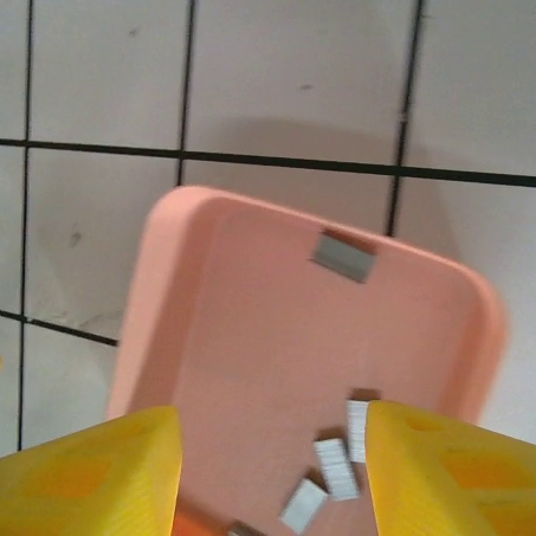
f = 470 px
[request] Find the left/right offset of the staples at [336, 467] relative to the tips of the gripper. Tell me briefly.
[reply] Roughly 3.0 cm to the right for the staples at [336, 467].
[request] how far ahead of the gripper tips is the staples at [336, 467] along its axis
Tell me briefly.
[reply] Roughly 7.1 cm ahead of the tips.
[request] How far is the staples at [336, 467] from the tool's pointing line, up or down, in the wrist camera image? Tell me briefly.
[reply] Looks like 9.9 cm down.
